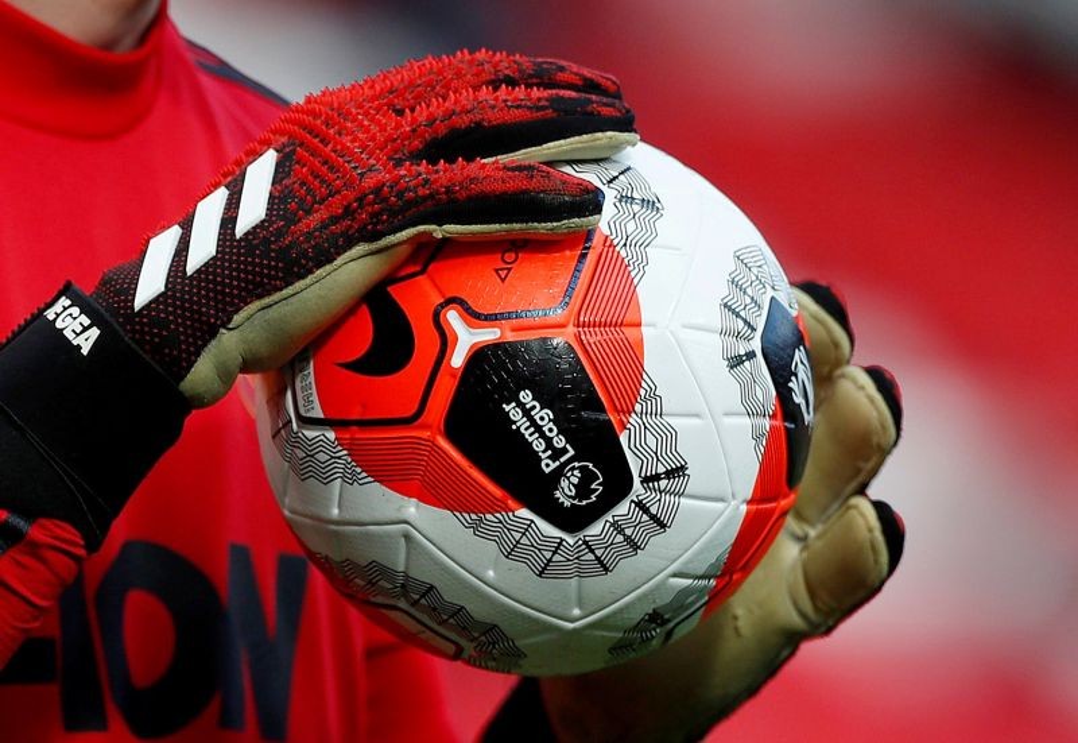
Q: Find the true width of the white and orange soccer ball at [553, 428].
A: Roughly 21.7 centimeters.
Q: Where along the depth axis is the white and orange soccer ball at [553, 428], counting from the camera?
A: Its depth is about 71.3 centimeters.
